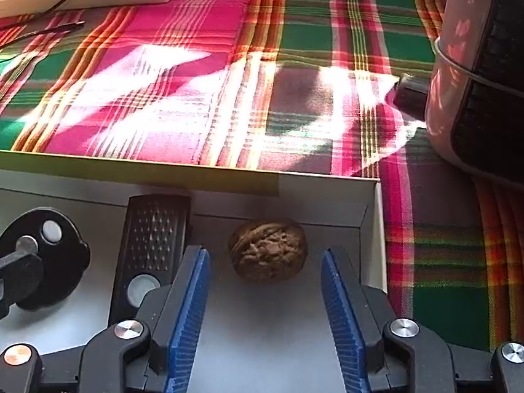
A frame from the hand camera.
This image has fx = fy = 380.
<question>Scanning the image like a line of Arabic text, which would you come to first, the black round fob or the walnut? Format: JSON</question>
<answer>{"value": "the walnut"}</answer>
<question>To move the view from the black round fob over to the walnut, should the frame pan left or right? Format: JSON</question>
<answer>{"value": "right"}</answer>
